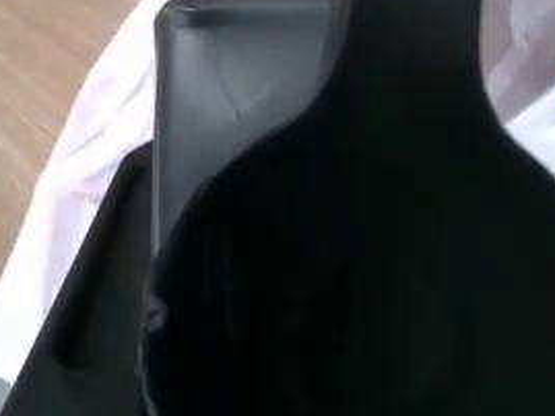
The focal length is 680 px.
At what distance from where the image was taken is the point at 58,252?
34.2 cm

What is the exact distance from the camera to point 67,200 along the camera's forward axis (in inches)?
13.91

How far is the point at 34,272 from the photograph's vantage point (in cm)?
33.0

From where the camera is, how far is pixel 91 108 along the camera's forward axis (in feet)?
1.203
